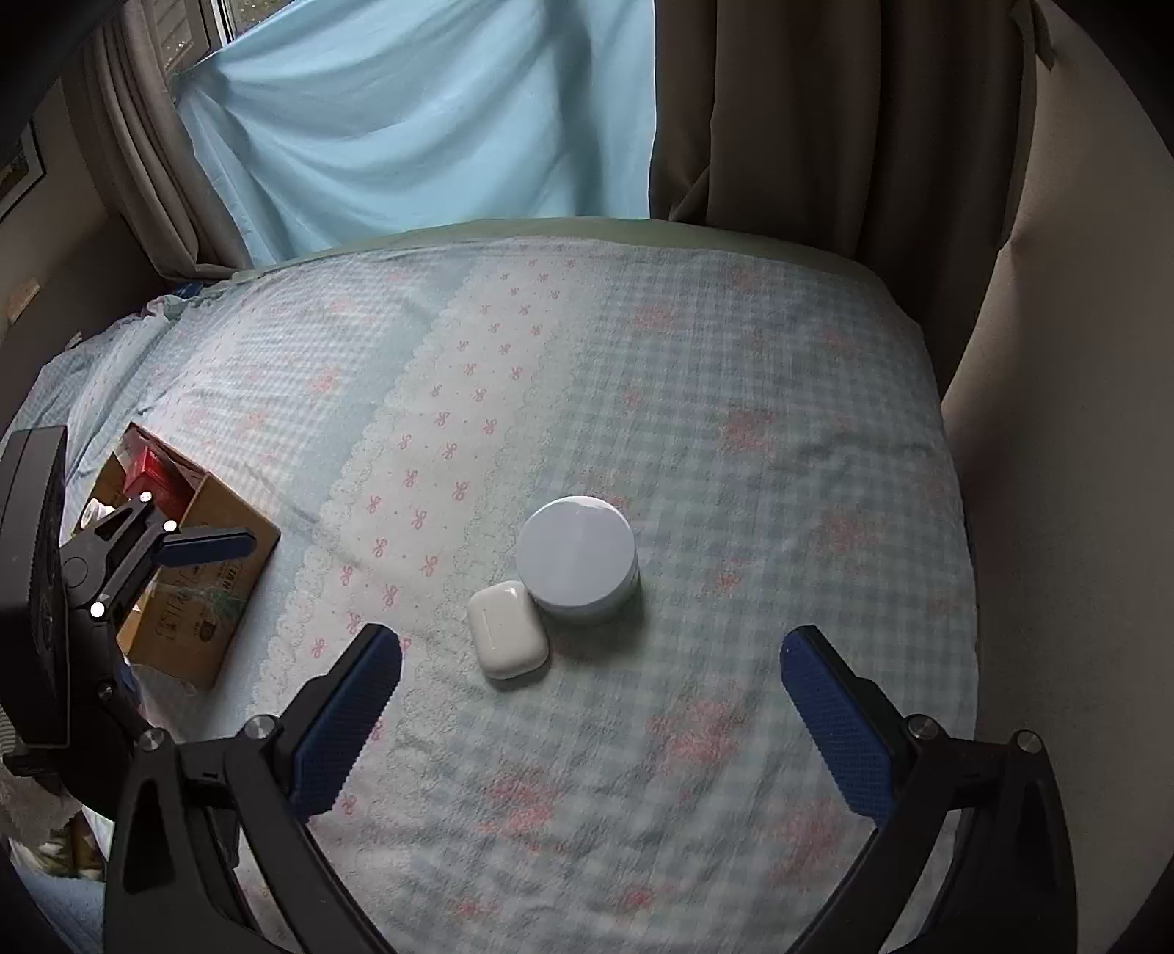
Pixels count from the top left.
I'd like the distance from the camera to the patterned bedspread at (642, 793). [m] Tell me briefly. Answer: Estimated at 0.21 m.
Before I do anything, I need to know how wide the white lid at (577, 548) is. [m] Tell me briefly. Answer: Probably around 0.07 m.
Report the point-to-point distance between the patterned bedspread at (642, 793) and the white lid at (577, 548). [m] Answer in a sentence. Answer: It's about 0.14 m.
